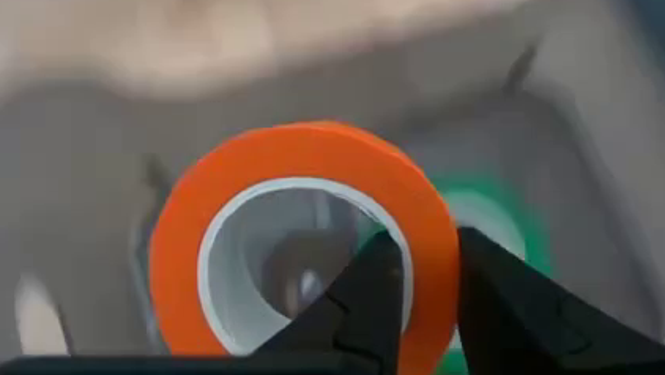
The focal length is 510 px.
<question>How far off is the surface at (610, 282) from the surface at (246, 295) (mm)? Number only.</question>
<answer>140</answer>
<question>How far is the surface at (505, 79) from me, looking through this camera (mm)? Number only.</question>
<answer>211</answer>
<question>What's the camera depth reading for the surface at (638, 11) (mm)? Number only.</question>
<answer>224</answer>
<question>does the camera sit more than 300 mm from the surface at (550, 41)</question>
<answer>no</answer>
